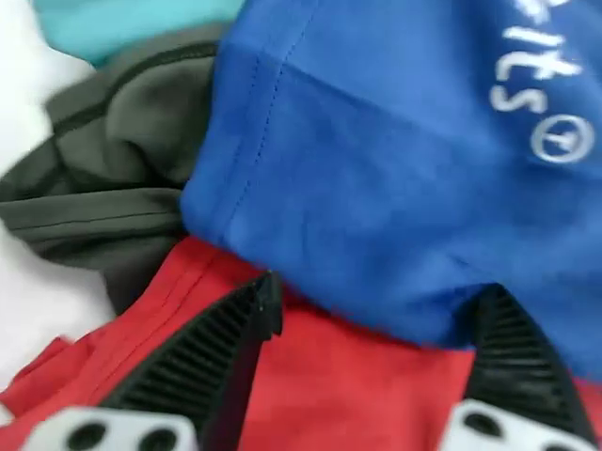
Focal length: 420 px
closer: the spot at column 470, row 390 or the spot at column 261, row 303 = The spot at column 470, row 390.
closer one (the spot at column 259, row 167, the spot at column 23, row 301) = The spot at column 259, row 167.
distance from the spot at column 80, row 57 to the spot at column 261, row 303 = 17.3 cm.
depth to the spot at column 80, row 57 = 21.3 cm.
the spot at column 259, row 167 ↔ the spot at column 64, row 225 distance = 10.6 cm.
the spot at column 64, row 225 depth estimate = 19.3 cm.
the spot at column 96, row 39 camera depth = 21.0 cm.
